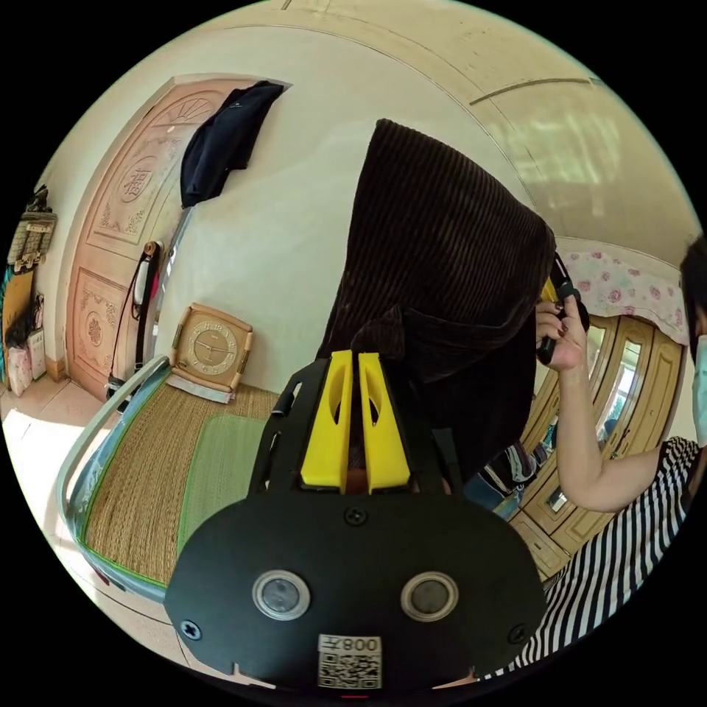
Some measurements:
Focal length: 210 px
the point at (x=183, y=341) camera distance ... 889 millimeters
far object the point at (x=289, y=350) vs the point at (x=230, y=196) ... the point at (x=289, y=350)
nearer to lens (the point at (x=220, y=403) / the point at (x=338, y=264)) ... the point at (x=220, y=403)
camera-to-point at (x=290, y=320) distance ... 1152 millimeters
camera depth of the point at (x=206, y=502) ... 467 millimeters
